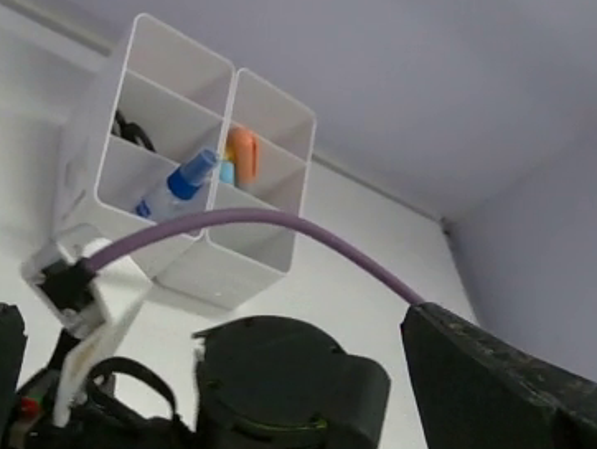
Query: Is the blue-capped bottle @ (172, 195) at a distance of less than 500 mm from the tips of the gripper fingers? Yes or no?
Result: Yes
